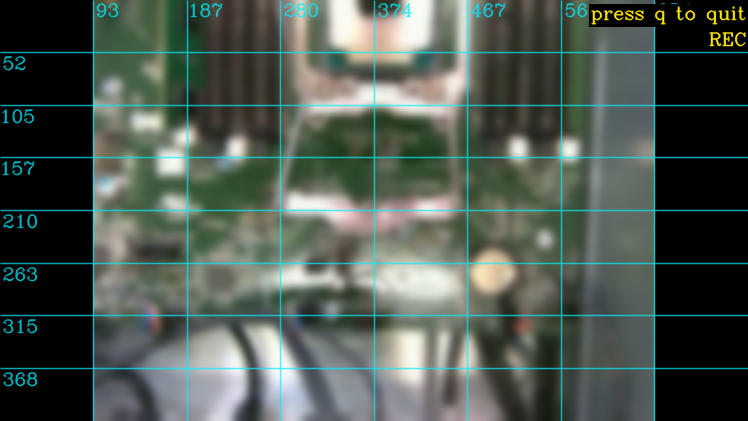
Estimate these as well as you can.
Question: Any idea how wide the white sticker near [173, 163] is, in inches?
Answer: 0.5 inches

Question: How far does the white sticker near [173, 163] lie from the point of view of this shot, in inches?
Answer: 7.5 inches

